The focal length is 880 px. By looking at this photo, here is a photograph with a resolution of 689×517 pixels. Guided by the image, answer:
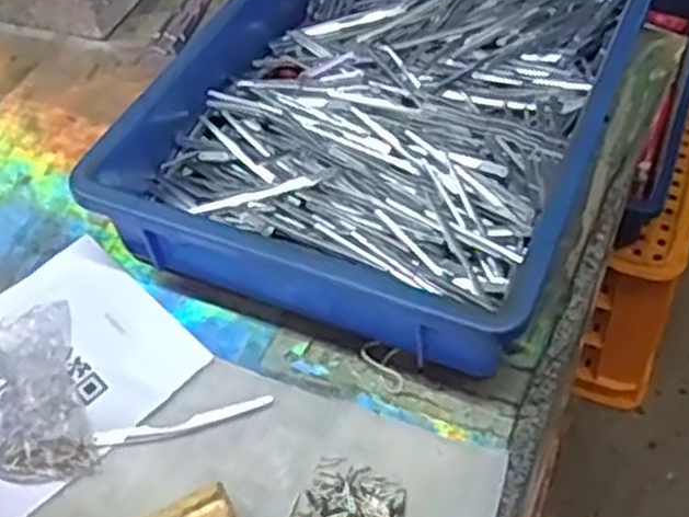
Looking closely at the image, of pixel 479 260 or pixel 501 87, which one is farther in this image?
pixel 501 87

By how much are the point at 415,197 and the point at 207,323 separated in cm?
15.2

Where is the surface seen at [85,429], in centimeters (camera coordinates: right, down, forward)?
(-14.7, 9.7, 50.2)

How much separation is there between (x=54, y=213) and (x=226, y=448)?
22.6 cm

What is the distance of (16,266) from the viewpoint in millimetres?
580

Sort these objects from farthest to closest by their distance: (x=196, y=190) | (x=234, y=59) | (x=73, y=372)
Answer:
(x=234, y=59) > (x=196, y=190) > (x=73, y=372)

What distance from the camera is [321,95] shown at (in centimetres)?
61.8

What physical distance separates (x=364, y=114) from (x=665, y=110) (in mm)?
528

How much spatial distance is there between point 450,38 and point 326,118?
0.130 meters

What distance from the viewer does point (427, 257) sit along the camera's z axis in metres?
0.521

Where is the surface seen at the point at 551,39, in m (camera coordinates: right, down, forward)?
(0.152, -0.160, 0.638)

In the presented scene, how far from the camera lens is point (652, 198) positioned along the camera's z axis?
36.95 inches

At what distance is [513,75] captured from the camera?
62.9 cm

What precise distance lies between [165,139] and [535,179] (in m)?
0.249

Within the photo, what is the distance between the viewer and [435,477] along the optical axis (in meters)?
0.479

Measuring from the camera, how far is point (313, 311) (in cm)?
52.9

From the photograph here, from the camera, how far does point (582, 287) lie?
526mm

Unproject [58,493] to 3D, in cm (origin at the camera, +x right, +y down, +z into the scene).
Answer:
(-15.5, 12.7, 48.4)

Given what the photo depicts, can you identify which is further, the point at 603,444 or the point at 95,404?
the point at 603,444

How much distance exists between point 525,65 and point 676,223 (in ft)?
1.254

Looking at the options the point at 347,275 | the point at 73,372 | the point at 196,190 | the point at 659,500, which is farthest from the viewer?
the point at 659,500

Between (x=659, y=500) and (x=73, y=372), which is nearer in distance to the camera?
(x=73, y=372)

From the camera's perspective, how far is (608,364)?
1049 millimetres
